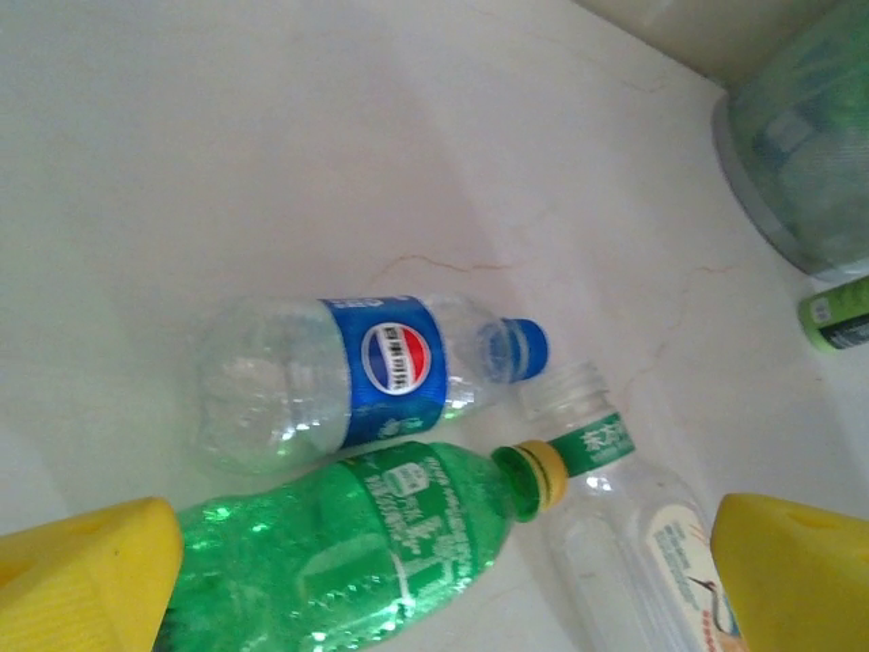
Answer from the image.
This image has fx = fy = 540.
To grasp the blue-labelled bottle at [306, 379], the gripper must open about 0.053 m.
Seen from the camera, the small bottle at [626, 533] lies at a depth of 0.220 m.
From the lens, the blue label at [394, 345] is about 0.192 m away.
